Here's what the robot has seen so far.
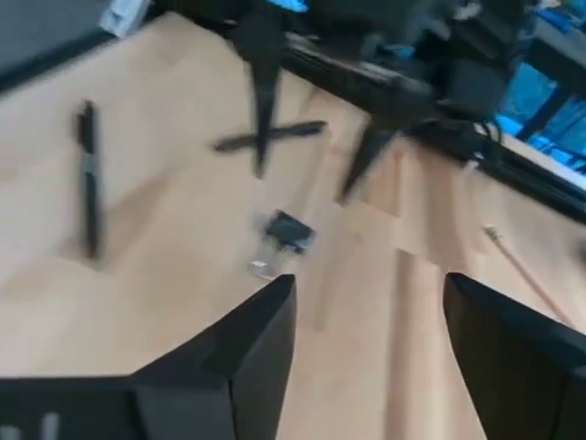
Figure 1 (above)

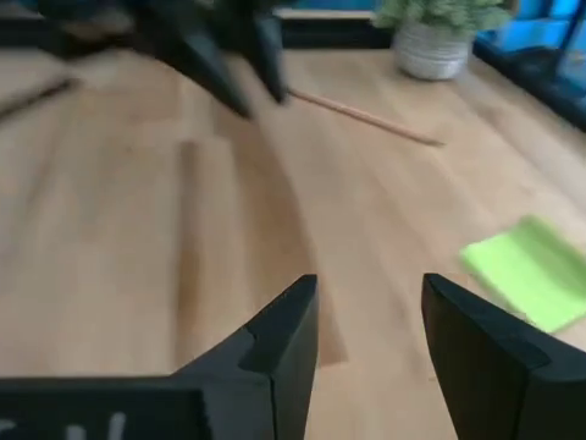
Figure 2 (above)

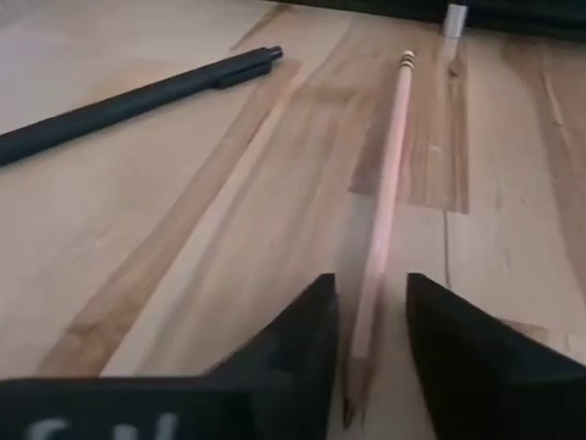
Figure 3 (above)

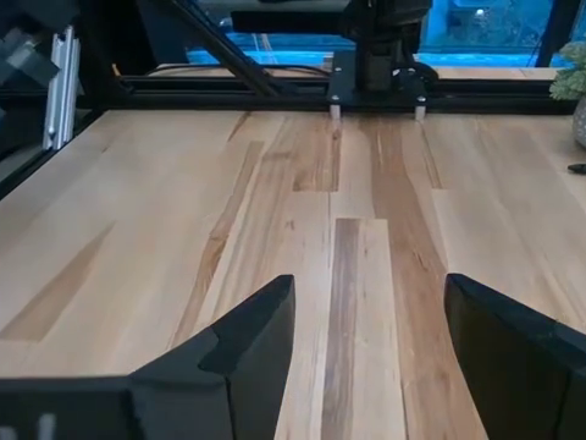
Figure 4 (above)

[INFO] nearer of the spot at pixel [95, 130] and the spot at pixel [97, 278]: the spot at pixel [97, 278]
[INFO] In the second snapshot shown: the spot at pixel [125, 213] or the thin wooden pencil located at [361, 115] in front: the spot at pixel [125, 213]
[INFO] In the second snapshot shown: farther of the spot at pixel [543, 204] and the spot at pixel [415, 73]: the spot at pixel [415, 73]
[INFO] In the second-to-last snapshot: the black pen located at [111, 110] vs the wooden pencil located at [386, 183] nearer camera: the wooden pencil
